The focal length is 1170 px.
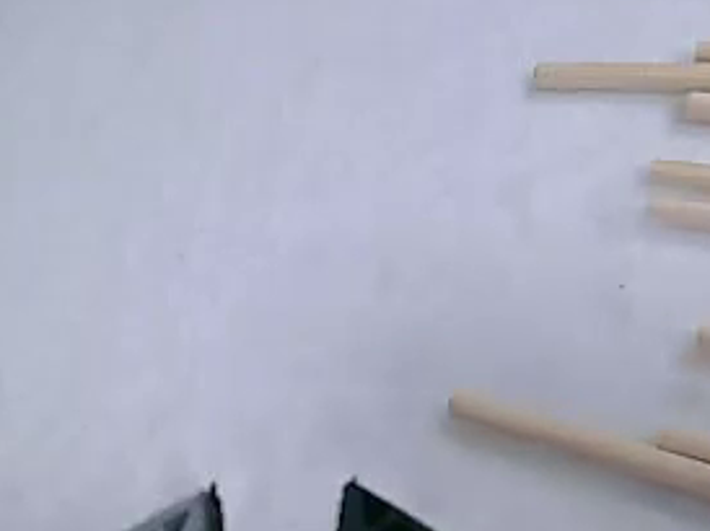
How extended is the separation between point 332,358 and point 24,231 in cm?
9.0

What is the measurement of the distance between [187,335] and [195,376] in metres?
0.011

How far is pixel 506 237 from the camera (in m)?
0.245

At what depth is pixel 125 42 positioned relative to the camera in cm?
31.0

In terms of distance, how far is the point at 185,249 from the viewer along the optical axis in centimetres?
26.3

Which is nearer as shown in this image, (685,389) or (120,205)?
(685,389)

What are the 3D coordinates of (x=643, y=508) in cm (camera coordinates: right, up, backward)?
(5.0, -4.2, -20.5)

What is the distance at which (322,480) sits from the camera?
0.728ft

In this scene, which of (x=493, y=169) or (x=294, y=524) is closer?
(x=294, y=524)

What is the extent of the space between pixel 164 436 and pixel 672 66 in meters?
0.135

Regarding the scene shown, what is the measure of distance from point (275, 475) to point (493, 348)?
4.9 cm

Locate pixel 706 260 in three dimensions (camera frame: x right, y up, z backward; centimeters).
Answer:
(6.8, 0.1, -23.1)

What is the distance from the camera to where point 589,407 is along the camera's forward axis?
21.9 centimetres

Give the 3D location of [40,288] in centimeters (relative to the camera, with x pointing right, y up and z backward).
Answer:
(-7.3, -0.5, -26.7)

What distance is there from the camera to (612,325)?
0.746 feet

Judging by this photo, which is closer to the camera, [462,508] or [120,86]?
[462,508]

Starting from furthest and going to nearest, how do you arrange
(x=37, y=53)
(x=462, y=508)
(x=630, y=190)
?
(x=37, y=53)
(x=630, y=190)
(x=462, y=508)

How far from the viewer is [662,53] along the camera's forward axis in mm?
265

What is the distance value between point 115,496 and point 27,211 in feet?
0.279

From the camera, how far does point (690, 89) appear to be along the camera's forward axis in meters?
0.256

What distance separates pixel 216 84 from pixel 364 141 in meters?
0.046

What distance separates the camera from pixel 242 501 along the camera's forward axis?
0.223 meters

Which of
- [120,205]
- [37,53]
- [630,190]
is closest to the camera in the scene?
[630,190]
